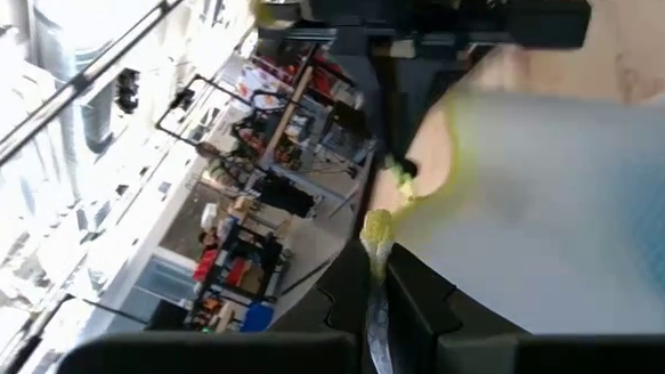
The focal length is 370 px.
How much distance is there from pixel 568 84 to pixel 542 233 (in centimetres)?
17.8

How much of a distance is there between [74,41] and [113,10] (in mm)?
477

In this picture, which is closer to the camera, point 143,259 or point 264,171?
point 264,171

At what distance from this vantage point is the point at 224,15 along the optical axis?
4.695 meters

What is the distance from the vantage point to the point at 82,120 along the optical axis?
137.85 inches

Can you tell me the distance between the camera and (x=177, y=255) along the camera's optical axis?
4.824 meters

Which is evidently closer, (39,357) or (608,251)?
(608,251)

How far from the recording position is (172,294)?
15.206 feet

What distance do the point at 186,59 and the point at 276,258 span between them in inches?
106.90

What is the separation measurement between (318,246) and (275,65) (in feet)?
6.137

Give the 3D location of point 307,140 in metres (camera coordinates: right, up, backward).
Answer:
(-0.250, 0.464, -3.740)

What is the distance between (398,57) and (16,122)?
3.629 m

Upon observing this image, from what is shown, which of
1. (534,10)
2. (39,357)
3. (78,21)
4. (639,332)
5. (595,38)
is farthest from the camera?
(39,357)

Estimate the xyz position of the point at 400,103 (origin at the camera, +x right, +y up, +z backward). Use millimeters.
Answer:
(42, 51, -223)

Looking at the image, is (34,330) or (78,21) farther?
(34,330)

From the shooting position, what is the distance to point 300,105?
3.638 meters

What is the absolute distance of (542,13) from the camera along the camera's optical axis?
16.5 cm

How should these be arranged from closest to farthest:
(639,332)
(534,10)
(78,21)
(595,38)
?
(534,10), (639,332), (595,38), (78,21)

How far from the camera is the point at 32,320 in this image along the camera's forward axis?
4.146 metres

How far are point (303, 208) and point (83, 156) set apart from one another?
2.307 meters

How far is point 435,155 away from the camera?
0.607 meters

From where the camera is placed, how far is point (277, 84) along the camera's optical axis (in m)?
3.698

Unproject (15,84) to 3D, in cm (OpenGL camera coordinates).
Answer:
(-226.1, 72.8, -267.9)
